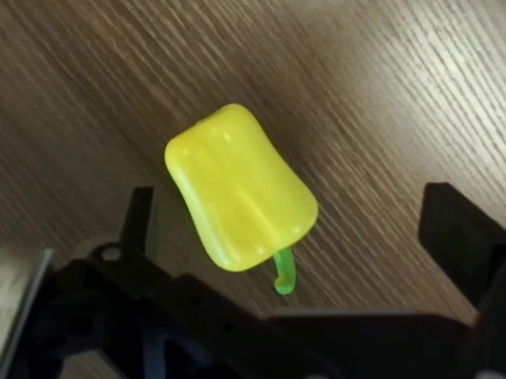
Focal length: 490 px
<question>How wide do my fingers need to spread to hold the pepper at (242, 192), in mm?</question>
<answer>43mm wide.</answer>
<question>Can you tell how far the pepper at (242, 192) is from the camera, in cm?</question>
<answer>I'd estimate 17.5cm.</answer>
